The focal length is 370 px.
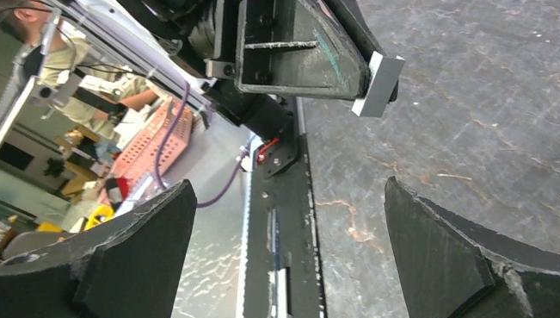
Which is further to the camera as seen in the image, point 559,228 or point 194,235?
point 194,235

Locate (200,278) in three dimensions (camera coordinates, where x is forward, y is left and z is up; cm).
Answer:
(55.3, 11.6, -17.4)

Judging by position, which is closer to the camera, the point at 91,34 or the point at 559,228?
the point at 559,228

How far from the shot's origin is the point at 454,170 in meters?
0.332

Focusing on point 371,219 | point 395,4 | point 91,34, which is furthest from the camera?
point 91,34

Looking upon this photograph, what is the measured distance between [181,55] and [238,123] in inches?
9.69

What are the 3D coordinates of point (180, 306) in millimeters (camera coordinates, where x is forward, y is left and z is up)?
(549, 144, -213)

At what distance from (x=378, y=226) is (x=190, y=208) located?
260mm

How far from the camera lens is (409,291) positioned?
0.388ft

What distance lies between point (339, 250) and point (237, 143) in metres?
0.390

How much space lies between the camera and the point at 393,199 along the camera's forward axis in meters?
0.134

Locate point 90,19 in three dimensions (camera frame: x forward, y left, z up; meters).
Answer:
(0.724, 0.368, 0.272)

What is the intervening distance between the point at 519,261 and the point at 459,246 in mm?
14

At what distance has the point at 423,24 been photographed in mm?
489

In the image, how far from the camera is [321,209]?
0.441 m

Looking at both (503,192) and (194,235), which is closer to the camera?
(503,192)

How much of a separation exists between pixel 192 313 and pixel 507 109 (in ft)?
1.489

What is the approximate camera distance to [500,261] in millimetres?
68

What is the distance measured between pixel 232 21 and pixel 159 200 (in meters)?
0.130

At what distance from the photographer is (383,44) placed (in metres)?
0.538

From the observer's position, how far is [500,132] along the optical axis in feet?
1.041

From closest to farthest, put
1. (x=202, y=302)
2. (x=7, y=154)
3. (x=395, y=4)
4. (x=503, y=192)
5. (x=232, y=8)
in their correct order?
1. (x=232, y=8)
2. (x=503, y=192)
3. (x=202, y=302)
4. (x=395, y=4)
5. (x=7, y=154)

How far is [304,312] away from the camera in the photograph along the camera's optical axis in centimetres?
37.3
